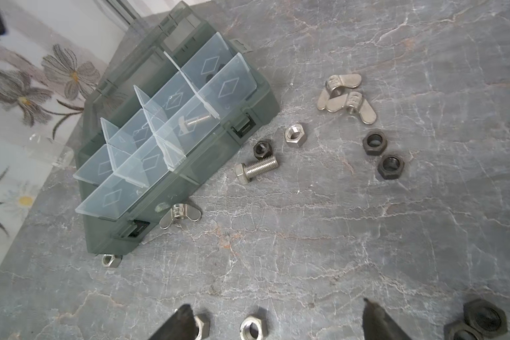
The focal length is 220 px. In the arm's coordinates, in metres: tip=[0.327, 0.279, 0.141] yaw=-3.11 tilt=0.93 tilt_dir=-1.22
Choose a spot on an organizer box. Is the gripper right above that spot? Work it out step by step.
Organizer box: pixel (199, 160)
Spot straight below the gripper: (331, 302)
Offset right in the image ≈ -0.134 m
Offset up in the image ≈ 0.146 m
Image right, in the arm's axes = (cos(yaw), sin(yaw)) = (cos(-3.11), sin(-3.11)) = (-1.000, -0.032)
Image up, in the arm's axes = (-sin(yaw), cos(yaw)) = (0.032, -1.000)
Move = offset right · image right + offset up · image up = -0.134 · (-1.000, -0.032) + 0.146 · (0.032, -1.000) = (0.139, -0.142) m
New position = tip + move = (0.327, 0.279) + (0.139, -0.142) = (0.466, 0.137) m
Distance to move = √(0.139² + (-0.142)²) = 0.199 m
Lined up (within 0.02 m)? 0.199 ≥ 0.02, so no
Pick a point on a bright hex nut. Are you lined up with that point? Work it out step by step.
Bright hex nut: pixel (253, 331)
Spot straight below the gripper: (331, 302)
Offset right in the image ≈ -0.079 m
Offset up in the image ≈ -0.025 m
Image right, in the arm's axes = (cos(yaw), sin(yaw)) = (cos(-3.11), sin(-3.11)) = (-1.000, -0.032)
Image up, in the arm's axes = (-sin(yaw), cos(yaw)) = (0.032, -1.000)
Move = offset right · image right + offset up · image up = -0.079 · (-1.000, -0.032) + (-0.025) · (0.032, -1.000) = (0.078, 0.028) m
New position = tip + move = (0.327, 0.279) + (0.078, 0.028) = (0.405, 0.307) m
Distance to move = √(0.078² + 0.028²) = 0.083 m
Lined up (within 0.02 m)? 0.083 ≥ 0.02, so no
